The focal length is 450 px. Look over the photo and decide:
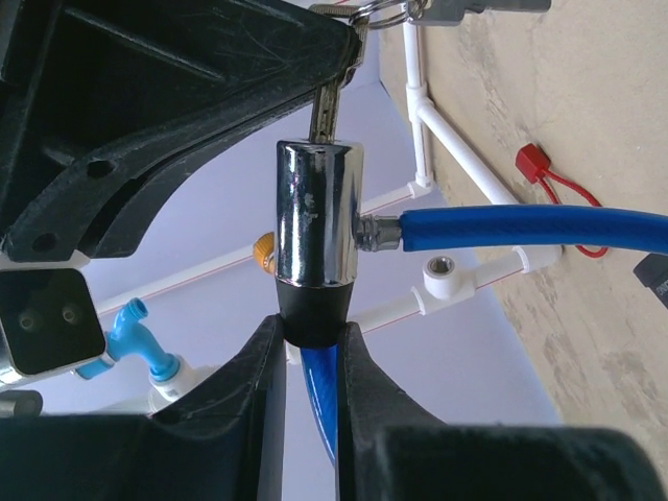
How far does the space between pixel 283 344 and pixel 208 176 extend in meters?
0.925

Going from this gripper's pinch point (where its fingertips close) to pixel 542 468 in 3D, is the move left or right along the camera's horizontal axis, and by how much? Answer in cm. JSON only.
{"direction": "right", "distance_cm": 2.1}

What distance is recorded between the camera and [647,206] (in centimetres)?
35.3

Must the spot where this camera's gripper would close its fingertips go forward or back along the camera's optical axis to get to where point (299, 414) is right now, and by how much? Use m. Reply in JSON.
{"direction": "back", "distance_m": 0.044}

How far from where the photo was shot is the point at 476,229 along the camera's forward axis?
0.403 ft

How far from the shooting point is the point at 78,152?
0.429ft

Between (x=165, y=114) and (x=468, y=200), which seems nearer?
(x=165, y=114)

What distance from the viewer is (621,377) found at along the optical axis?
47.4 centimetres

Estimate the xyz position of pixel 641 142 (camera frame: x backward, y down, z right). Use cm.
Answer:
(-33.7, -8.2, 23.4)

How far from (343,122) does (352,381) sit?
0.975m

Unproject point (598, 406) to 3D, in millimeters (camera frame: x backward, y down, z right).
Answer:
(-544, 192, 326)

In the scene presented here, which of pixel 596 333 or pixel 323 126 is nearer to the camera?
pixel 323 126

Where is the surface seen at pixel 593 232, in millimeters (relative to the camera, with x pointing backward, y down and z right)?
(-124, -5, 73)

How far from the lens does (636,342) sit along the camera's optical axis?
0.429 metres

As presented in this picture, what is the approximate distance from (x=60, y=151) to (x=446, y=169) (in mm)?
731

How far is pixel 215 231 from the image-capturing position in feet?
3.041

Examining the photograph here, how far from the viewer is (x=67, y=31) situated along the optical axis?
0.123m

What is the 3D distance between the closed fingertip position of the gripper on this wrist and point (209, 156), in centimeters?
6.7

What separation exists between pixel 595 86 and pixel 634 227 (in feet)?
0.980

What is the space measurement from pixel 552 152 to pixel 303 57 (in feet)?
1.346

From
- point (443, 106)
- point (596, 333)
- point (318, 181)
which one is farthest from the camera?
point (443, 106)

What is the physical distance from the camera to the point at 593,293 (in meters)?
0.472

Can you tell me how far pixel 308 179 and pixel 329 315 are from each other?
0.126 ft

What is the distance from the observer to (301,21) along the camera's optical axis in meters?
0.117

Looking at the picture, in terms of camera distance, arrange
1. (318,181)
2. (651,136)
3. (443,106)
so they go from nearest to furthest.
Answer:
(318,181), (651,136), (443,106)

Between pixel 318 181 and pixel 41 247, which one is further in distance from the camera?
pixel 41 247

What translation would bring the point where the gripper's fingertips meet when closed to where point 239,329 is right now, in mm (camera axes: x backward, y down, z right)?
(-681, 120, -168)
